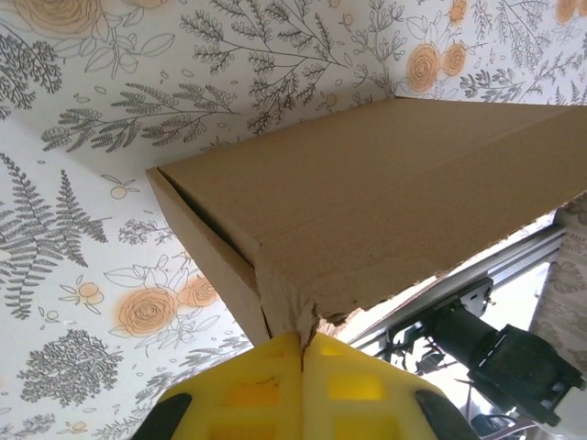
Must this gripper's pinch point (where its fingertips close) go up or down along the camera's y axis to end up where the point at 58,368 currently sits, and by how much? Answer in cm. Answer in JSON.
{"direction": "down", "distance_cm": 6.3}

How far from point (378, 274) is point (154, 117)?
0.17m

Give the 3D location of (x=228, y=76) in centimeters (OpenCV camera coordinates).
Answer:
(-4.2, -8.9, 22.1)

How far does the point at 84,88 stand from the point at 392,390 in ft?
0.66

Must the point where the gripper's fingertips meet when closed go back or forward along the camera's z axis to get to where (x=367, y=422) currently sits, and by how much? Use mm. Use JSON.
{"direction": "back", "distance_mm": 35}

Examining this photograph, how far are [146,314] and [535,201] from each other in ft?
0.80

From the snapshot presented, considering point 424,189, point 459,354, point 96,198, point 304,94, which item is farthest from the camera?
point 459,354

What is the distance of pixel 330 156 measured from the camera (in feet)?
0.57

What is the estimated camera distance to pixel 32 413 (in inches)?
9.31

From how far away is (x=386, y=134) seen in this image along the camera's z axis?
0.19m

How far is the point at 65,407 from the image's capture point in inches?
9.73

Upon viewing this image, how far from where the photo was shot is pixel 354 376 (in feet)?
0.23

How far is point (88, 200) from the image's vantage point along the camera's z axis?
0.21 meters

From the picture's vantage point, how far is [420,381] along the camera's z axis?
6.6cm

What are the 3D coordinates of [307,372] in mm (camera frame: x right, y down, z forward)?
(2, 30, 70)

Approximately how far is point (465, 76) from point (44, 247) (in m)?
0.36

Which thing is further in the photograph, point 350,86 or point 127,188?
point 350,86

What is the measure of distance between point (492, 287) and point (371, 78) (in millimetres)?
408

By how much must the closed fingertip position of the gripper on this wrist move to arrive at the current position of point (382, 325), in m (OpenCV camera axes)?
(0.100, 0.091, 0.331)

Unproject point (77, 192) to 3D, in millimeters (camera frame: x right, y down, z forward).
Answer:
(-125, -16, 201)

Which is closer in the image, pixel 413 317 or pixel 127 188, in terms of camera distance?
pixel 127 188

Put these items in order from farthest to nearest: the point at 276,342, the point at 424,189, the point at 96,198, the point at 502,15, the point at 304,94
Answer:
the point at 502,15, the point at 304,94, the point at 96,198, the point at 424,189, the point at 276,342

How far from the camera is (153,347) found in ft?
0.88

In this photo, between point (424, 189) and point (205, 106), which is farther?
point (205, 106)

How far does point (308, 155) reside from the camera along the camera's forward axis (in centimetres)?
18.0

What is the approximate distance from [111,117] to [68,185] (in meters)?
0.04

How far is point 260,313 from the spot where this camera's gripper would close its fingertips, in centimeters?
2.5
